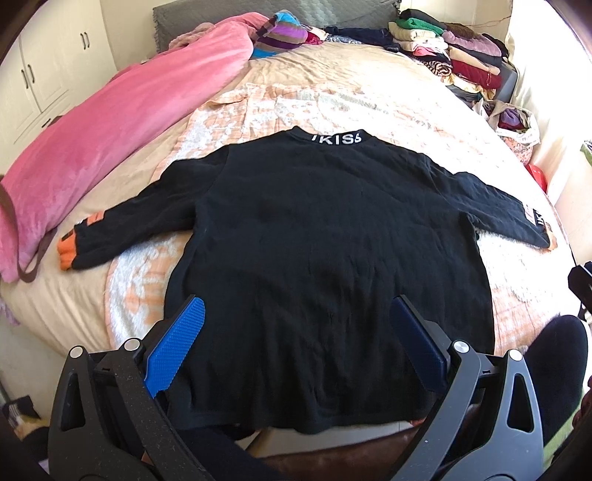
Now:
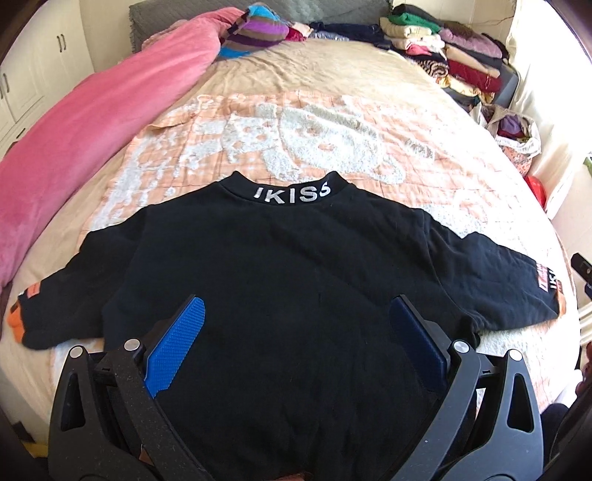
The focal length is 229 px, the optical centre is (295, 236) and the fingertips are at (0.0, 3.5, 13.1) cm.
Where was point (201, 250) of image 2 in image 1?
[277, 166]
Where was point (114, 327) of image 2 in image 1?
[205, 216]
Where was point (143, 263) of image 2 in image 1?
[230, 175]
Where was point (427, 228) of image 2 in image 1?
[428, 164]
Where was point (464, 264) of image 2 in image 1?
[456, 185]
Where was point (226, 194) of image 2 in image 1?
[292, 137]
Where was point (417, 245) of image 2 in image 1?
[422, 171]
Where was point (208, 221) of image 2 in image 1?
[281, 151]
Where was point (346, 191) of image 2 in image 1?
[371, 140]
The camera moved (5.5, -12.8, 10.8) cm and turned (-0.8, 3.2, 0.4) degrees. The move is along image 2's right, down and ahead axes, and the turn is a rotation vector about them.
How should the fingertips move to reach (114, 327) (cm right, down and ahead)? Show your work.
Same point in image 1: (205, 216)
Lens distortion: too large to triangulate
Depth ≈ 16.8 cm
Right of the camera ≈ -18.9 cm
Down from the camera ≈ 9.5 cm
Offset = (right, down, depth) − fingertips = (-18.9, 9.5, 16.8) − (0.0, 3.5, 13.1) = (-18.9, 6.0, 3.7) cm
Between the fingers? no
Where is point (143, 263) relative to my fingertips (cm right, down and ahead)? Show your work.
Same point in image 1: (230, 175)
Lens distortion: too large to triangulate
Depth ≈ 21.7 cm
Right of the camera ≈ -17.3 cm
Down from the camera ≈ 3.1 cm
Offset = (right, down, depth) − fingertips = (-17.3, 3.1, 21.7) − (0.0, 3.5, 13.1) = (-17.3, -0.4, 8.6) cm
Between the fingers? no
